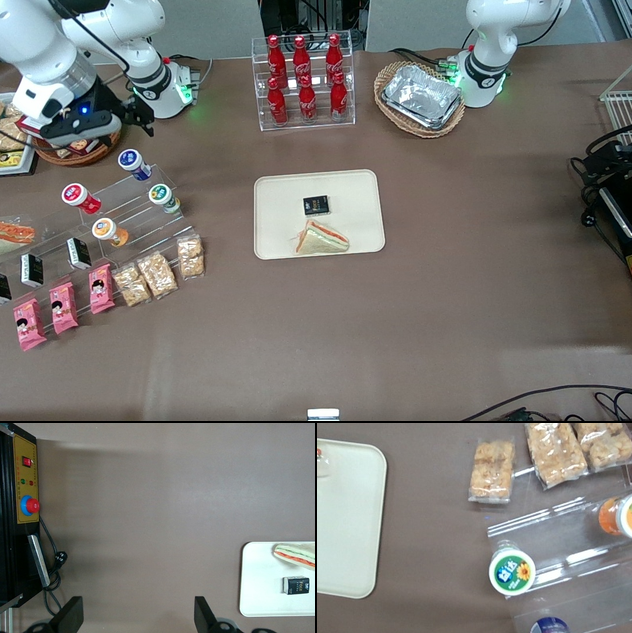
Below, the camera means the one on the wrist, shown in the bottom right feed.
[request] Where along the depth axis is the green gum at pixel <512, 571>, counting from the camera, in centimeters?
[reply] 36.4
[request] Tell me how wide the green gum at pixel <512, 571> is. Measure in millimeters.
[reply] 55
